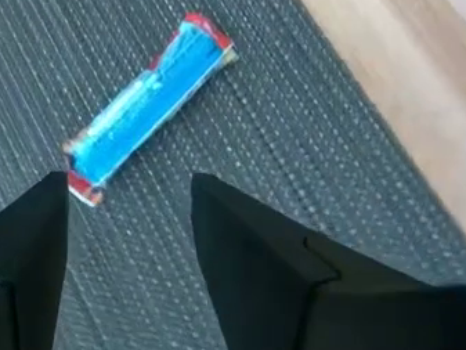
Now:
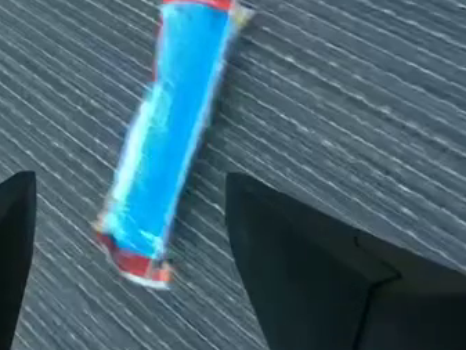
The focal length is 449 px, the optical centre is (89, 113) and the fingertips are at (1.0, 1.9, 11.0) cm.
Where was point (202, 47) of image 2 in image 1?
[194, 66]
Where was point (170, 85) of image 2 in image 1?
[162, 80]
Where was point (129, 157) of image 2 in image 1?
[110, 113]
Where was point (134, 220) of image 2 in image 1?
[95, 156]
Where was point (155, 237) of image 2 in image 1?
[103, 173]
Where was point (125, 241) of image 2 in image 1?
[81, 167]
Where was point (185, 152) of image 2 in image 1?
[149, 129]
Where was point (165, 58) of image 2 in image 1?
[166, 61]
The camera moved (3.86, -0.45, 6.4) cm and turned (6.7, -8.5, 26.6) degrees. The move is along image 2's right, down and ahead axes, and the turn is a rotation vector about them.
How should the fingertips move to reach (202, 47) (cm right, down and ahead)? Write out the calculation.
In image 1: (194, 66)
Lens distortion: small
With the camera's turn undone = (194, 66) rotated by (-6.7, 8.5, -26.6) degrees = (242, 57)
Shift in x = 242 − 202 = 40 px
Pixels from centre = 242 − 89 = 153 px
Depth = (focal length × move right − pixels from centre × move ahead) ÷ shift = (449 × 3.86 − 153 × 6.4) ÷ 40 = (1733.14 − 979.2) ÷ 40 = 753.94 ÷ 40 = 18.8 cm
Right of the camera = (x − centre x) × depth ÷ focal length = (202 − 89) × 18.8 ÷ 449 = 4.7 cm
Down from the camera = (y − centre y) × depth ÷ focal length = (47 − 113) × 18.8 ÷ 449 = -2.8 cm
Offset = (right, down, depth) − fingertips = (4.7, -2.8, 18.8) − (1.0, 1.9, 11.0) = (3.7, -4.7, 7.8) cm
Would closing now pinch that exact spot? no
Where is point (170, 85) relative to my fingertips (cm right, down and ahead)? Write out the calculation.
In image 1: (162, 80)
Lens distortion: small
With the camera's turn undone = (162, 80) rotated by (-6.7, 8.5, -26.6) degrees = (218, 85)
Shift in x = 218 − 170 = 48 px
Pixels from centre = 218 − 89 = 129 px
Depth = (focal length × move right − pixels from centre × move ahead) ÷ shift = (449 × 3.86 − 129 × 6.4) ÷ 48 = (1733.14 − 825.6) ÷ 48 = 907.54 ÷ 48 = 18.9 cm
Right of the camera = (x − centre x) × depth ÷ focal length = (170 − 89) × 18.9 ÷ 449 = 3.4 cm
Down from the camera = (y − centre y) × depth ÷ focal length = (85 − 113) × 18.9 ÷ 449 = -1.2 cm
Offset = (right, down, depth) − fingertips = (3.4, -1.2, 18.9) − (1.0, 1.9, 11.0) = (2.4, -3.1, 7.9) cm
Would closing now pinch that exact spot? no
